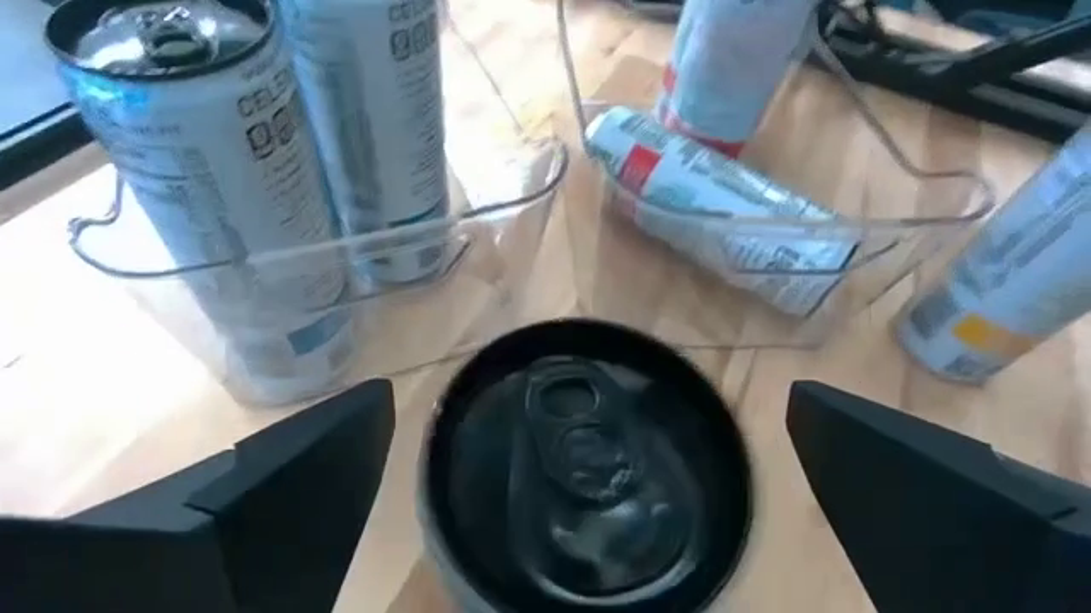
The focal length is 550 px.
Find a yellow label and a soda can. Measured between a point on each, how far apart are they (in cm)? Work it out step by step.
Yellow label: at (986, 338), depth ≈ 27.0 cm
Soda can: at (740, 34), depth ≈ 29.6 cm
Offset in the image plane ≈ 19.8 cm
Depth offset = 29.6 − 27.0 = 2.6 cm
Straight-line distance = √(offset in the image plane² + depth offset²) = √(19.8² + 2.6²) = 20.0 cm
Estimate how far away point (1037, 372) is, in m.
0.315
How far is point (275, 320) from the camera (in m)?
0.210
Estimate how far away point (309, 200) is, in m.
0.188
